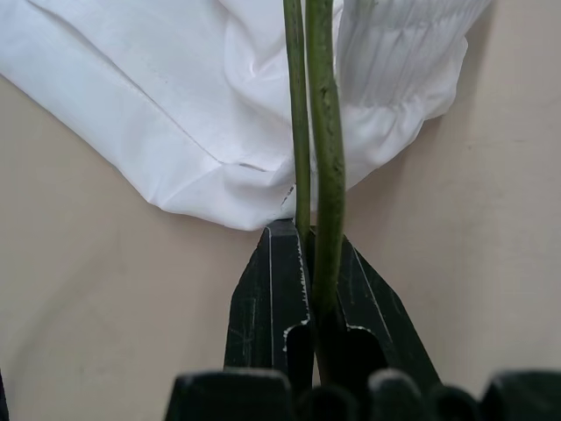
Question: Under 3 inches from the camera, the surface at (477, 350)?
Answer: no

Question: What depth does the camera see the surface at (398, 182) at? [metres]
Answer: 0.133

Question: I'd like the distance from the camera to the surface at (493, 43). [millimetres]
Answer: 139

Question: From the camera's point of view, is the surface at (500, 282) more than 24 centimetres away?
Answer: no

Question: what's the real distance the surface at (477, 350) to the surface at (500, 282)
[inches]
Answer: 1.0

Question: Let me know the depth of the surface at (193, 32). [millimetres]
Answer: 139

